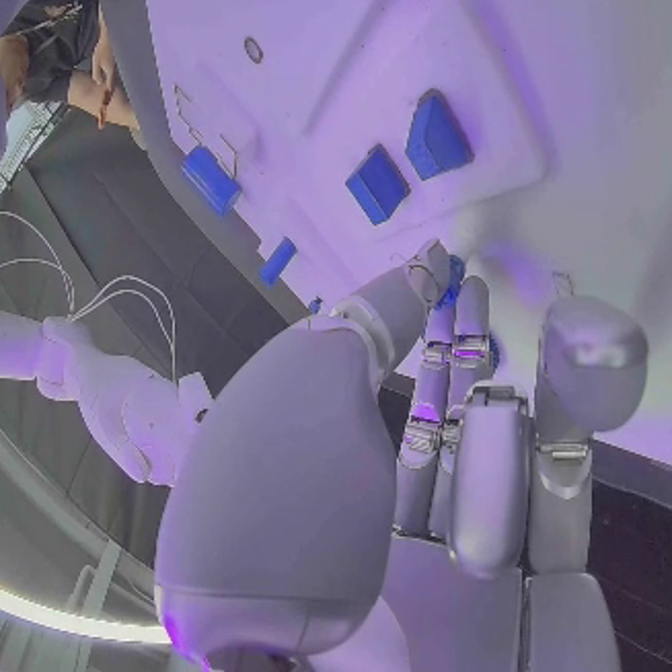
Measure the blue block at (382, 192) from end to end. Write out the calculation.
Real span ≈ 2.1 cm
Edge pixels: (363, 163), (393, 209)
Span in pixels = √((393 - 363)² + (209 - 163)²) = 55 px
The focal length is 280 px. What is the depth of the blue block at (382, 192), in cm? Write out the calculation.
Depth = focal length · real span / span in pixels = 280 · 2.1 / 55 = 10.7 cm
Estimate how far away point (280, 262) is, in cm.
24.0
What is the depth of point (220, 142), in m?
0.163
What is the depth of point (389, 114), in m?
0.092
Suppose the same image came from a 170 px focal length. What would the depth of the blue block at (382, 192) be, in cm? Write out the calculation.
Depth = focal length · real span / span in pixels = 170 · 2.1 / 55 = 6.5 cm
